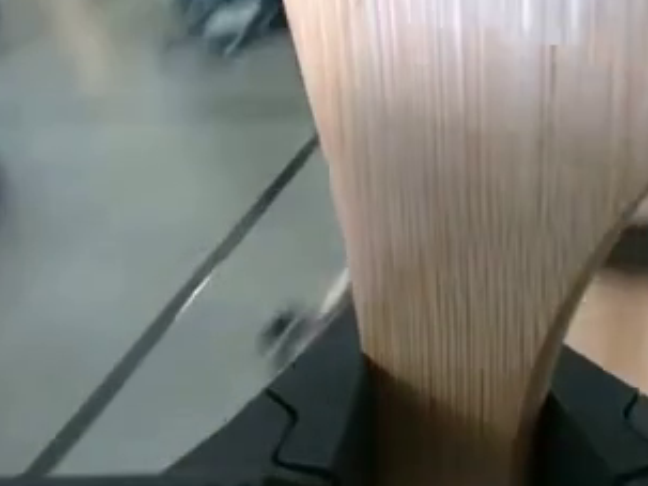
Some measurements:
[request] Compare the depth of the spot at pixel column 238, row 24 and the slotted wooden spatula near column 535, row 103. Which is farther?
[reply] spot at pixel column 238, row 24
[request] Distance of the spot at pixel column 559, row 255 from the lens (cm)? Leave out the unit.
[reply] 6.3
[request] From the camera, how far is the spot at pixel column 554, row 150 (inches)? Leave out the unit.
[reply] 2.4
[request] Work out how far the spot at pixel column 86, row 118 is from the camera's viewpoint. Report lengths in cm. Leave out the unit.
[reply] 385.5
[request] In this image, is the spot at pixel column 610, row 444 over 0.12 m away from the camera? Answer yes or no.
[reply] no
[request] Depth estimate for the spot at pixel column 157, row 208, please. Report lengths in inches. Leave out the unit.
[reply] 112.8
